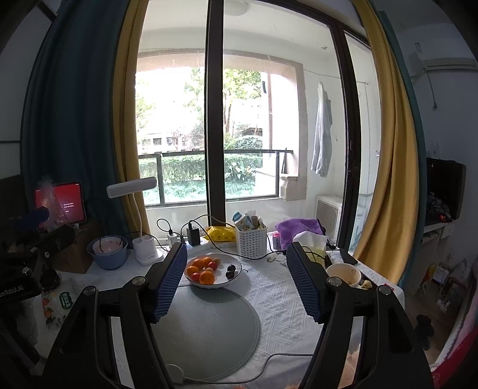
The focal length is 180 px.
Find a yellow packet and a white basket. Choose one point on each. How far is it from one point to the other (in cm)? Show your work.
Yellow packet: at (221, 233), depth: about 71.1 cm
White basket: at (251, 237), depth: about 60.2 cm
Offset in the image plane: about 10.9 cm
Depth offset = 71.1 - 60.2 = 10.9 cm
Straight-line distance = sqrt(offset in the image plane^2 + depth offset^2) = sqrt(10.9^2 + 10.9^2) = 15.4 cm
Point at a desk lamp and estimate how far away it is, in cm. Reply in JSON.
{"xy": [146, 248], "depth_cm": 60.8}
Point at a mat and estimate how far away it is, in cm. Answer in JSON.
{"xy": [206, 326], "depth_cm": 33.5}
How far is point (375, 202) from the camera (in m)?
0.866
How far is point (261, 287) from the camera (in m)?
0.472
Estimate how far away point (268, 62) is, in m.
1.641
